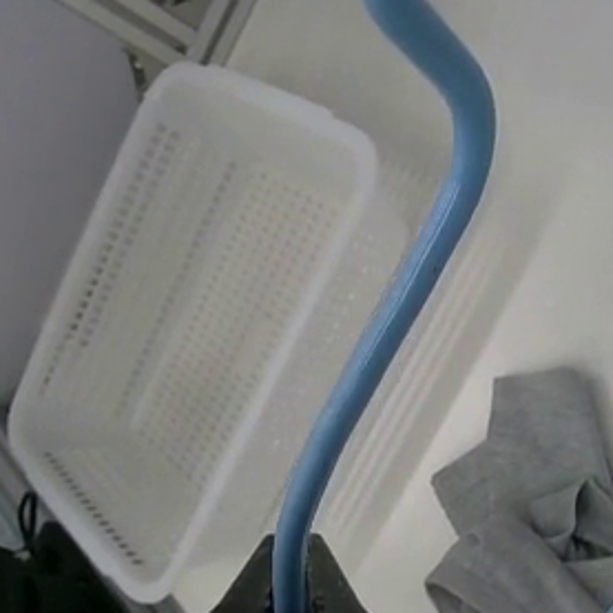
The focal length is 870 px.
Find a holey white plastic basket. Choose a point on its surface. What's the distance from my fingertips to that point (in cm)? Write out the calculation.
Where the fingertips would meet: pixel (290, 543), depth ≈ 14.9 cm
Holey white plastic basket: pixel (226, 275), depth ≈ 73.3 cm
Ahead = object depth − fingertip depth = 73.3 − 14.9 = 58.4 cm
Right of the fingertips ≈ -6.8 cm
Down from the fingertips ≈ -14.7 cm
Straight-line distance = √(ahead² + right² + down²) = √(58.4² + (-6.8)² + (-14.7)²) = 60.6 cm
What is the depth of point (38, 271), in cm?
91.7
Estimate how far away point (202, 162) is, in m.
0.71
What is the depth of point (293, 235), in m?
0.69
